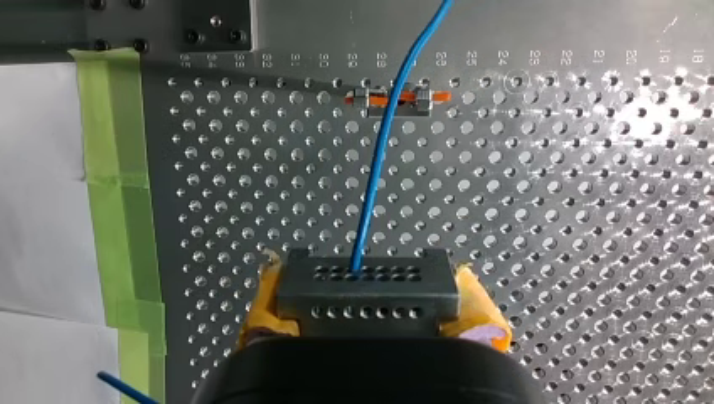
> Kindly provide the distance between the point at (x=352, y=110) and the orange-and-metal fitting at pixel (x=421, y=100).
~16.7 centimetres
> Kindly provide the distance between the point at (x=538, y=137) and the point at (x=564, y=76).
~4.2 centimetres
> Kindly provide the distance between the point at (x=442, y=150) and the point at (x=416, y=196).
~3.7 centimetres
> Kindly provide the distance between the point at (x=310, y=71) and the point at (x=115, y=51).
~14.2 centimetres
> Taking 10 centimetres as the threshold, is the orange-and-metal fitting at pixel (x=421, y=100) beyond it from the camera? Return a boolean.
True
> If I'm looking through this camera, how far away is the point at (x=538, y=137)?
34.3 centimetres, roughly.
